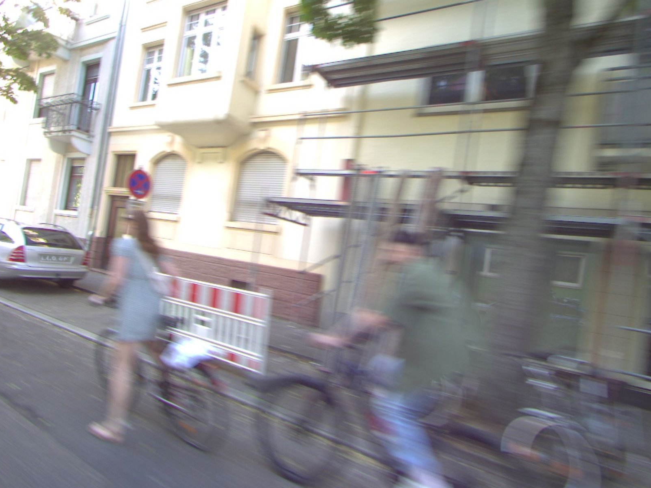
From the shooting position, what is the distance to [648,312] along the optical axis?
19.0ft

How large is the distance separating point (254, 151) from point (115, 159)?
19.8ft

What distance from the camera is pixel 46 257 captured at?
27.9 ft

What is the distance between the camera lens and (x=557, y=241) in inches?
261

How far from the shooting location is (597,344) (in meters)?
5.97

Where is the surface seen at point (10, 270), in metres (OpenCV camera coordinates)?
(-6.34, 0.51, 8.03)

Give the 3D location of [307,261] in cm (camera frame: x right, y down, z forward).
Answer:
(-40, 38, 873)

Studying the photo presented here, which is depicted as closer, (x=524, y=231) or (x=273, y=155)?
(x=524, y=231)

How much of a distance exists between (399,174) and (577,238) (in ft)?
9.72

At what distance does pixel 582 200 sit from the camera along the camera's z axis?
6300 mm

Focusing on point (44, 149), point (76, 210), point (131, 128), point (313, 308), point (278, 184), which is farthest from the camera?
point (44, 149)

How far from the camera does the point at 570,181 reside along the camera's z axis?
570 centimetres

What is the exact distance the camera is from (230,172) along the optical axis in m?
10.2

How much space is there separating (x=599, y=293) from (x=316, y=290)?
16.2ft

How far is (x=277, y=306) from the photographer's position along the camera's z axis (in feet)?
29.3

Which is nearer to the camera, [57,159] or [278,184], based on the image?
[278,184]

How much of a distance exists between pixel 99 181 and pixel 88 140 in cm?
160

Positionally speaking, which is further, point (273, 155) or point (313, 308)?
point (273, 155)

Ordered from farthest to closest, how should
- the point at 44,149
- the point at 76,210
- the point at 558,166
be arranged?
the point at 44,149
the point at 76,210
the point at 558,166

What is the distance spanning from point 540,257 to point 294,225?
5738 mm

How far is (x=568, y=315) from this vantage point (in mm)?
6373

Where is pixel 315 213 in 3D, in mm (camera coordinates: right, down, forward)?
(-198, -568, 7833)

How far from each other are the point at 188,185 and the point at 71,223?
591 centimetres
